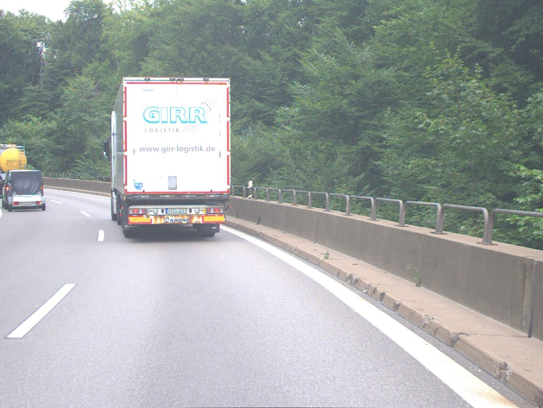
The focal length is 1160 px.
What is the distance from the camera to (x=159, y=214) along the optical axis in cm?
2714

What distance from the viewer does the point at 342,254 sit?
70.0 ft

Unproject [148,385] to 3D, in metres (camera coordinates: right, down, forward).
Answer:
(-0.90, 1.32, 8.58)

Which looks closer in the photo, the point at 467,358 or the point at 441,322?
the point at 467,358

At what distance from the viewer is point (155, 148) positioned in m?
26.8

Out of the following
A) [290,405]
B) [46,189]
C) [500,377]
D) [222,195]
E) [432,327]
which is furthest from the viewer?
[46,189]

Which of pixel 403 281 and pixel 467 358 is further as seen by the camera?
pixel 403 281

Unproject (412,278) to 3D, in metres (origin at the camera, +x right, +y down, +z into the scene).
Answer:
(2.02, 1.05, 16.66)

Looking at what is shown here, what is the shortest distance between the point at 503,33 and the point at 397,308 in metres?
31.6

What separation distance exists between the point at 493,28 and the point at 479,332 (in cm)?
2944

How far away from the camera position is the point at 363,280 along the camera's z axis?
16579 millimetres

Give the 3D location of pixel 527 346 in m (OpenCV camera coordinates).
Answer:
(2.15, 1.19, 9.80)

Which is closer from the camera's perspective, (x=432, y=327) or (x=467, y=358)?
(x=467, y=358)

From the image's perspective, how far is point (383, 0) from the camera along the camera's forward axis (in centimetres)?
5850

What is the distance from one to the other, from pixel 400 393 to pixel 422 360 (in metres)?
1.45

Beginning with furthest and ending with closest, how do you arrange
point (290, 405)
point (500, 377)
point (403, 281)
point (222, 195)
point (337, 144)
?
1. point (337, 144)
2. point (222, 195)
3. point (403, 281)
4. point (500, 377)
5. point (290, 405)

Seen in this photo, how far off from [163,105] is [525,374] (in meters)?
19.2

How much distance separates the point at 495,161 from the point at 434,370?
26087 mm

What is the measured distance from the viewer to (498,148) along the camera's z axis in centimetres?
2981

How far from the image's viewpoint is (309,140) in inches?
2209

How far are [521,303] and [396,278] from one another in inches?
220

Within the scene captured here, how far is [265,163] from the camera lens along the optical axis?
68684mm

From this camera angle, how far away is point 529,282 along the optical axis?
35.7 feet
